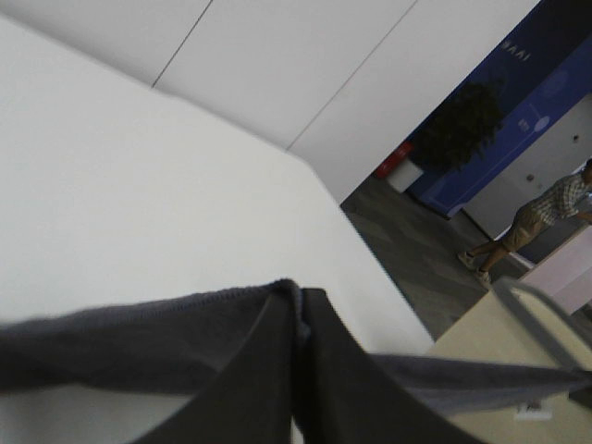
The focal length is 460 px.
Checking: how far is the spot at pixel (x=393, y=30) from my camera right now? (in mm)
1071 mm

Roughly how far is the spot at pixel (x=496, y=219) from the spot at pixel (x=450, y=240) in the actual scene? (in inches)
89.2 in

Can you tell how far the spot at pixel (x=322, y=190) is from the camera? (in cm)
108.4 cm

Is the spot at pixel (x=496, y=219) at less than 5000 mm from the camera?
no

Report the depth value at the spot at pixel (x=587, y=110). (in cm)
636.7 cm

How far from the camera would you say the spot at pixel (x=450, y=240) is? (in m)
5.115 m

